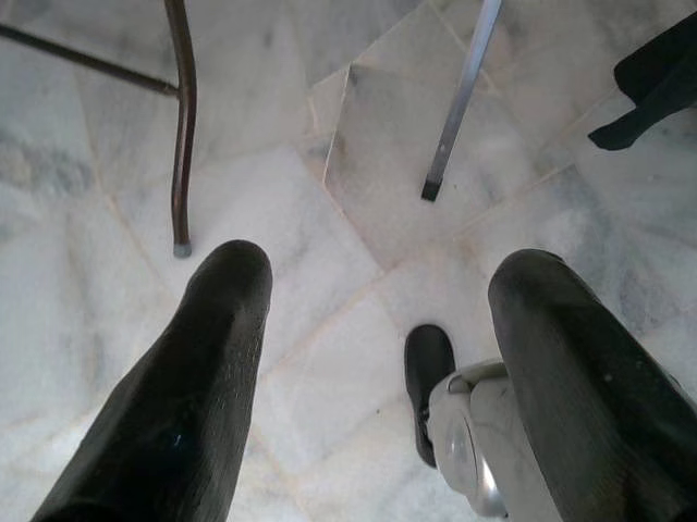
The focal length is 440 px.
Report the depth value at the surface at (x=478, y=350). (Unit: millimetres) 600 millimetres
What is the Euclidean distance between the surface at (x=74, y=280) and the surface at (x=422, y=276)? (Unit: millimetres) 502 millimetres
Measure the surface at (x=411, y=64) to the surface at (x=478, y=350), straight line. (Unit: millimetres) 430 millimetres
Can you tell how far the surface at (x=526, y=209) is from the camera? (Unit: millimetres) 622 millimetres
I need to know if the surface at (x=467, y=195) is closer than 1000 millimetres to the camera. Yes or no? yes
What is the depth value of the surface at (x=411, y=64)? (Unit: millimetres) 654 millimetres
Work out how far the surface at (x=467, y=195) is from the surface at (x=526, y=209). (Unit: millimetres) 85 millimetres
Depth to the surface at (x=422, y=276), please. (Unit: millimetres) 615 millimetres
